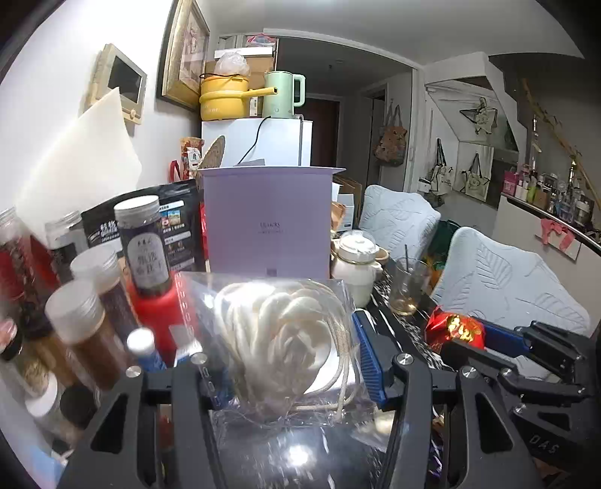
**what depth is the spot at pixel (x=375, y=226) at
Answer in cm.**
~89.7cm

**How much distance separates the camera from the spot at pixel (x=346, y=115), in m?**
~3.228m

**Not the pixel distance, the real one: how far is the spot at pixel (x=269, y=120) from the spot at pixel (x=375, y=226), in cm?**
~65.0cm

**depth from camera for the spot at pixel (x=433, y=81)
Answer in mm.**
~1330mm

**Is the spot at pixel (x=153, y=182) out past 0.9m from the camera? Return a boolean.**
false

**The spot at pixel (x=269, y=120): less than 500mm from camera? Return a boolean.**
false

